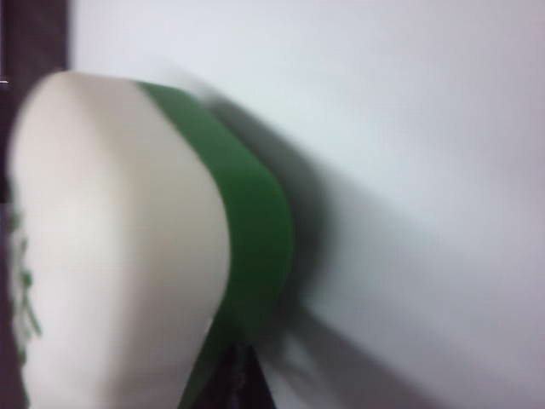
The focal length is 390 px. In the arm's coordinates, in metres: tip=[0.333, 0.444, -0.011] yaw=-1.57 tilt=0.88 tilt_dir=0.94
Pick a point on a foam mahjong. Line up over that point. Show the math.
Foam mahjong: pixel (120, 247)
Where the gripper would land: (241, 354)
Error right in the picture ≈ 0.000 m
Error up in the picture ≈ 0.030 m
Picture right, in the arm's axes = (cos(yaw), sin(yaw)) = (cos(-1.57), sin(-1.57)) = (0.001, -1.000)
Picture up, in the arm's axes = (-sin(yaw), cos(yaw)) = (1.000, 0.001)
Move = error right · picture right + error up · picture up = 0.000 · (0.001, -1.000) + 0.030 · (1.000, 0.001) = (0.030, 0.000) m
New position = tip + move = (0.333, 0.444) + (0.030, 0.000) = (0.363, 0.444) m
Length of the move = √(0.030² + 0.000²) = 0.030 m
Lined up already (within 0.02 m)? 0.030 ≥ 0.02, so no
